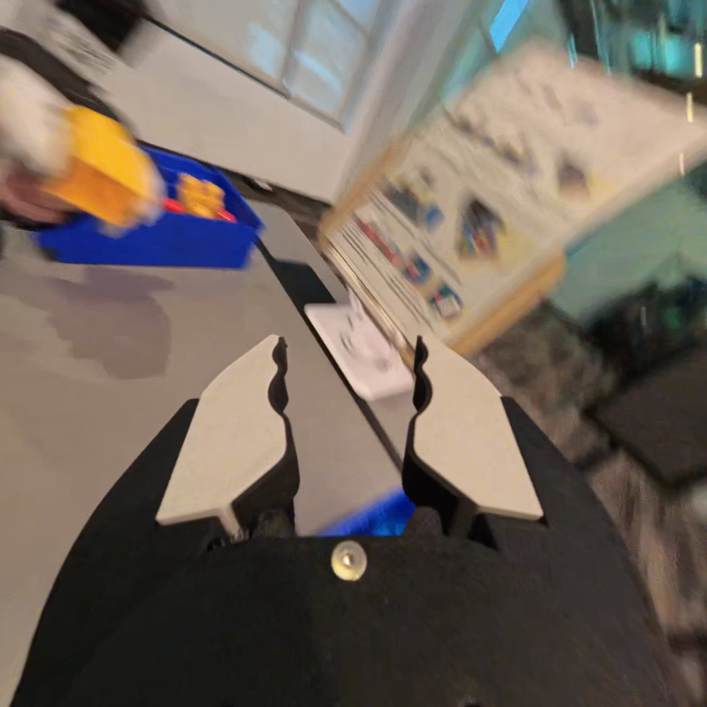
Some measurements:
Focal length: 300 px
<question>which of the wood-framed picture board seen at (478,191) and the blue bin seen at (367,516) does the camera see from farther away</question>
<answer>The wood-framed picture board.</answer>
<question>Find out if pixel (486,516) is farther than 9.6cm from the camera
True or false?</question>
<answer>False.</answer>
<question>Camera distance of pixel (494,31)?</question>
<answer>319.4cm.</answer>
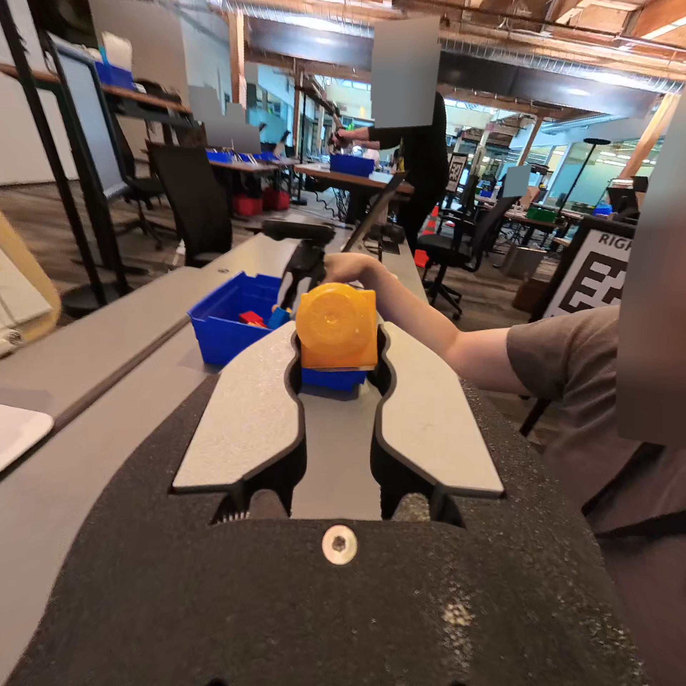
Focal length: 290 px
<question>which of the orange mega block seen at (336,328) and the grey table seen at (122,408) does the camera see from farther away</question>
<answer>The grey table.</answer>
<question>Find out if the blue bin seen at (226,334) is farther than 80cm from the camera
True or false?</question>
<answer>False.</answer>
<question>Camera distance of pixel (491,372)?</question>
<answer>47.0cm.</answer>
